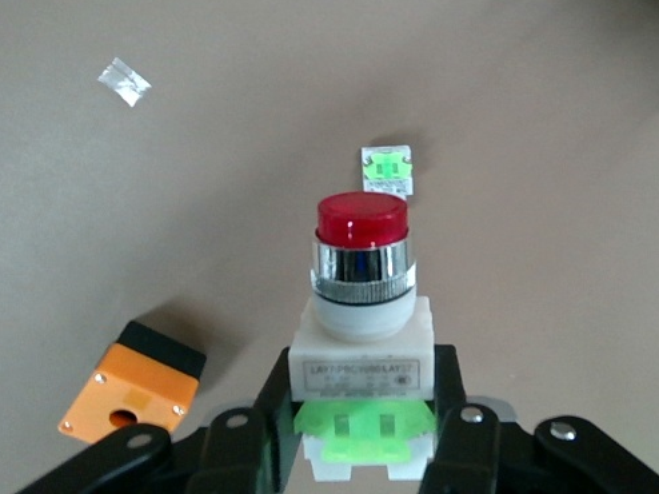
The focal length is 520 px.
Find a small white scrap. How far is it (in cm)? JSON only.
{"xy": [124, 83], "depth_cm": 37.7}
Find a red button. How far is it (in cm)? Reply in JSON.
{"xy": [362, 267], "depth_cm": 13.0}
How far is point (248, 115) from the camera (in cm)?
39.5
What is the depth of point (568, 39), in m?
0.40
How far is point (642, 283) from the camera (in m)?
0.49
